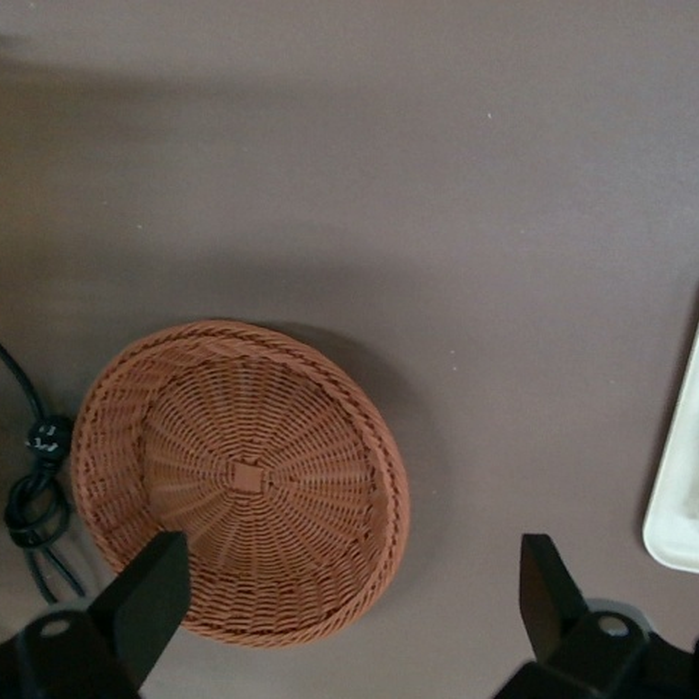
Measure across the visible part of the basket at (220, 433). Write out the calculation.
Real size: about 28.8 cm
Opposite edges: (105, 371), (380, 593)
Apparent size = sqrt((380 - 105)^2 + (593 - 371)^2) = 353 px
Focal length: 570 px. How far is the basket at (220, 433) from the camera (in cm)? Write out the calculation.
Distance = focal length * real size / apparent size = 570 * 28.8 / 353 = 46.5 cm
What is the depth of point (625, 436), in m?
0.46
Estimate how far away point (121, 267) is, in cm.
48.9
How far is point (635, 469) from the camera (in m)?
0.47
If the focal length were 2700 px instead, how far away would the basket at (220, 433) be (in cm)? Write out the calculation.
Distance = focal length * real size / apparent size = 2700 * 28.8 / 353 = 220.3 cm
